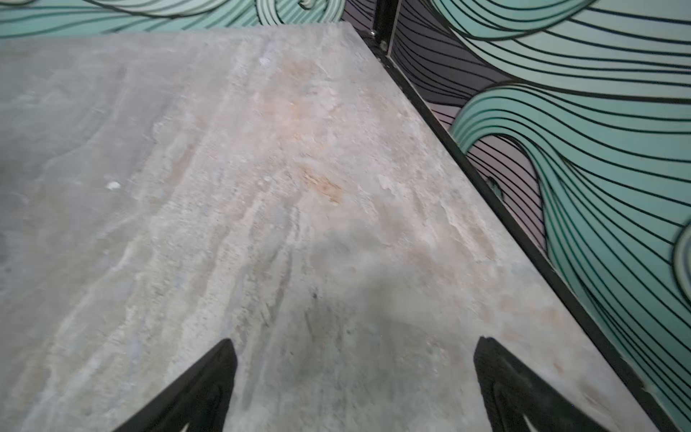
### Give the depth of the point at (274,347) relative to the camera.
Options: 97 millimeters | 156 millimeters
156 millimeters

### how far away is the point at (507,302) from the camera in this shot
Options: 191 millimeters | 97 millimeters | 49 millimeters | 25 millimeters
191 millimeters

### Compute the depth of the point at (377,107) in camera coordinates.
Options: 186 millimeters | 300 millimeters
300 millimeters

### Give an estimate of the distance between the point at (274,347) and the point at (609,181).
Options: 140 millimeters | 295 millimeters
295 millimeters

### From the camera's point of view, is the point at (609,181) more than 80 millimeters away?
Options: Yes | No
Yes

### farther from camera: the point at (245,247) than the point at (332,194)?
Options: No | Yes
No

